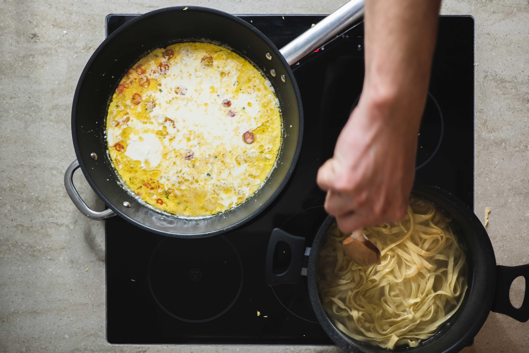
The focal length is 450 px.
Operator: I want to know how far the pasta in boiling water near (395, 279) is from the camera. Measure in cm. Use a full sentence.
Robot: The depth of the pasta in boiling water near (395, 279) is 63.4 cm.
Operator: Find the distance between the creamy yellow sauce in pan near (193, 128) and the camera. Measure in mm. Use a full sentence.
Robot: The distance from the camera to the creamy yellow sauce in pan near (193, 128) is 692 mm.
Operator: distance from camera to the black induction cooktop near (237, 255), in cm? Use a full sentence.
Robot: The black induction cooktop near (237, 255) lies at roughly 69.4 cm from the camera.
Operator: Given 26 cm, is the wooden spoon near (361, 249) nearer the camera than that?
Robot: no
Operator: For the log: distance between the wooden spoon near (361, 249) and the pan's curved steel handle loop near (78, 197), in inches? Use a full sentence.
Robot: The straight-line distance between the wooden spoon near (361, 249) and the pan's curved steel handle loop near (78, 197) is 16.2 in.
